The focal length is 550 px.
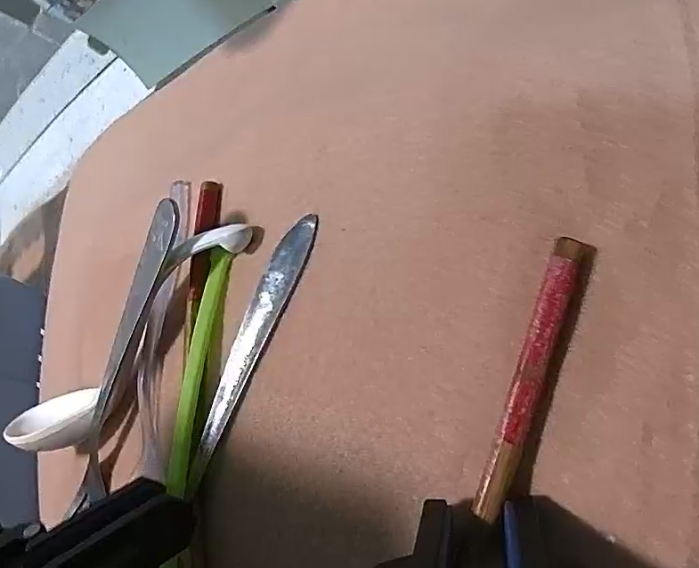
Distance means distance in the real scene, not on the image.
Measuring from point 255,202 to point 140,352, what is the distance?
0.073 metres

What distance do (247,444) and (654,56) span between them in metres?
0.162

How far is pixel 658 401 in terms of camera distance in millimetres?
98

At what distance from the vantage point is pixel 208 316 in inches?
7.28

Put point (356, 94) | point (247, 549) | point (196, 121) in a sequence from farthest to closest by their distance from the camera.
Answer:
point (196, 121), point (356, 94), point (247, 549)

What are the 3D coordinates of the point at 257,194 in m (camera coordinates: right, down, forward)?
(-0.033, -0.032, 0.193)

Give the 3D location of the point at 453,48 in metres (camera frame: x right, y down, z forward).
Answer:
(0.029, -0.075, 0.160)

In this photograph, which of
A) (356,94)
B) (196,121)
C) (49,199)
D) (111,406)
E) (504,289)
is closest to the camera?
(504,289)

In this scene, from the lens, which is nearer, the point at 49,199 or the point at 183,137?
the point at 183,137

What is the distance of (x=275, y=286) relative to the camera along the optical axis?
171mm

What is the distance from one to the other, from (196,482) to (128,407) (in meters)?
0.063

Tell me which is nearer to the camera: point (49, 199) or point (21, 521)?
point (21, 521)

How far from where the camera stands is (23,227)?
1.483ft

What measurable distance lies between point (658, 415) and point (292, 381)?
3.98 inches

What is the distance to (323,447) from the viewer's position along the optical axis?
0.147 m

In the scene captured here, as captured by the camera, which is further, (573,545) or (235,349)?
(235,349)

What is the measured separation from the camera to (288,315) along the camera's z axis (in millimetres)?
168

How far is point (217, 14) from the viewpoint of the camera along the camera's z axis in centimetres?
29.7

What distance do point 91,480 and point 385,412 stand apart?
0.165 meters

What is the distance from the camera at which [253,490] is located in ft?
0.521

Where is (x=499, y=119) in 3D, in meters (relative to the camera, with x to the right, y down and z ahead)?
(0.039, -0.046, 0.141)

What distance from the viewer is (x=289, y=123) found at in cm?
19.4

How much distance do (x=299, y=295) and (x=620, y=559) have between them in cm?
11.5
